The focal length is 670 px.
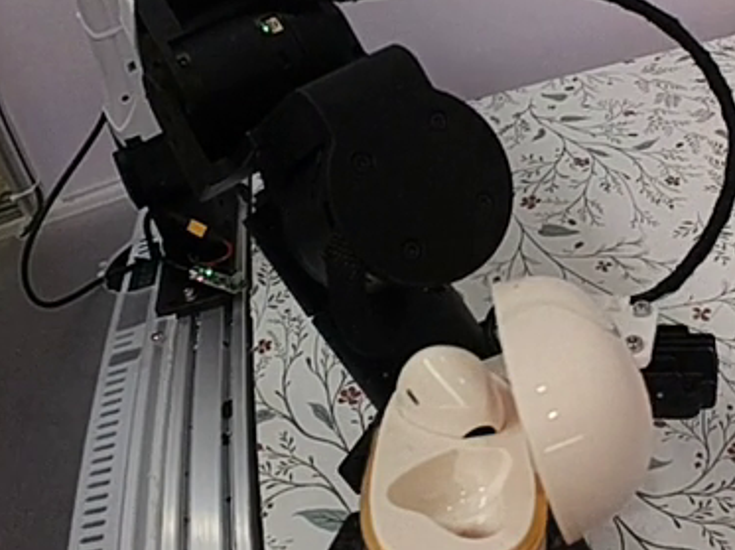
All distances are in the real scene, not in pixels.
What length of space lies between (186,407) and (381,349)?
0.861ft

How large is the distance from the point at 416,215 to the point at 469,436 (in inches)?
4.07

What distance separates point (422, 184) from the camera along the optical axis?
18.3 centimetres

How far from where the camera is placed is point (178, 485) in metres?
0.410

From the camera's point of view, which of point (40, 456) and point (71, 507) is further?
point (40, 456)

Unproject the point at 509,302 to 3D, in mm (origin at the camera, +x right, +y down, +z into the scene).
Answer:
(20, 4, 94)

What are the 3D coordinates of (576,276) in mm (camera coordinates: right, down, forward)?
(151, 3, 472)

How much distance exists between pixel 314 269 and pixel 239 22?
0.328 feet

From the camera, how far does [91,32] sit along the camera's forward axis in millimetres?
444

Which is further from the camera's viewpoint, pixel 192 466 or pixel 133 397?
pixel 133 397

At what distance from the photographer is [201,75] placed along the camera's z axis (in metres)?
0.230

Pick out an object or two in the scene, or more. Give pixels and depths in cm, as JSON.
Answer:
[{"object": "charging case", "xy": [452, 515], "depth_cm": 7.7}, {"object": "aluminium rail", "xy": [182, 476], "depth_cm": 41.7}]

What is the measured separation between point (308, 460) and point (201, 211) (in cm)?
27.0

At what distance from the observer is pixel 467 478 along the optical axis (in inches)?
3.16

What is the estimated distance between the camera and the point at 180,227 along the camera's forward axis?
1.905 feet

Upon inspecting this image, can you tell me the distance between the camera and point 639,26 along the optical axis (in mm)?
781

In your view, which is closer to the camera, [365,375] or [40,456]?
[365,375]

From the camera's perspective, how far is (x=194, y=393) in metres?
0.479
